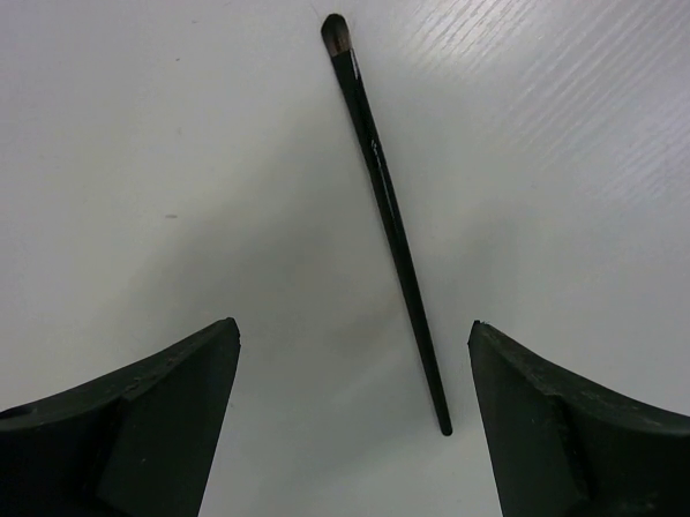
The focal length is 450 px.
* **the thin black brush near <387, 216> offset from gripper (L/R):** 1.2cm right
